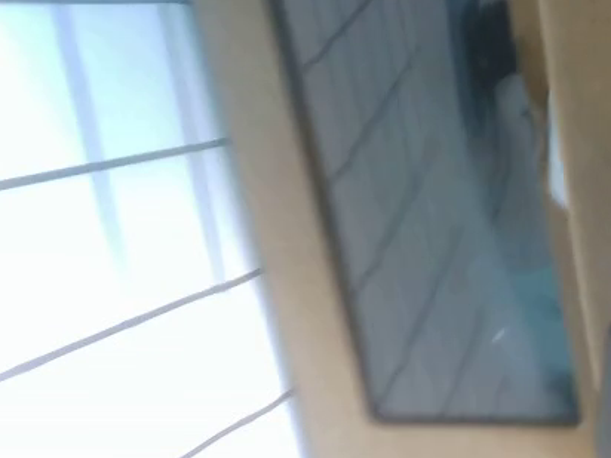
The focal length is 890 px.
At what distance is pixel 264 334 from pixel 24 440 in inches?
4.35

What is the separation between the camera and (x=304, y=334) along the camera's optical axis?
1.046ft

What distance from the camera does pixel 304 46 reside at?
0.28 meters

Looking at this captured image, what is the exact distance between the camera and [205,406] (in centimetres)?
31.7

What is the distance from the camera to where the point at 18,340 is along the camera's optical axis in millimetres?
252

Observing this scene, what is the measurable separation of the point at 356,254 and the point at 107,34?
0.346ft

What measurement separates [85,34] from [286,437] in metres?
0.17

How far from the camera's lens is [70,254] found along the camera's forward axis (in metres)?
0.27

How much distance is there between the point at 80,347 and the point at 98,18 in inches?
3.99

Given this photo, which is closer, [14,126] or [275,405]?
[14,126]

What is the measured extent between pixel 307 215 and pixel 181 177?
0.04m

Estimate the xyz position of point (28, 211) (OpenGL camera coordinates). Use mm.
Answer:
(-78, 5, -258)

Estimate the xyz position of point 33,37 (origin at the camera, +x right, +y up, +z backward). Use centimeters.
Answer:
(-7.8, 5.5, -26.1)

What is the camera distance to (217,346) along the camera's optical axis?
32.2cm

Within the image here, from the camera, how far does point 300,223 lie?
0.30m

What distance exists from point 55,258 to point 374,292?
101 millimetres

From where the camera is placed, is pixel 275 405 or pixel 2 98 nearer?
pixel 2 98

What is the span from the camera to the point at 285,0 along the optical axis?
0.28 m

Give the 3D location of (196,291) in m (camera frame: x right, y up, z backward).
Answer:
(-0.038, -0.022, -0.311)

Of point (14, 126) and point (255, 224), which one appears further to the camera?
point (255, 224)

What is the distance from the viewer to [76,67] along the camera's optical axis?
10.73 inches
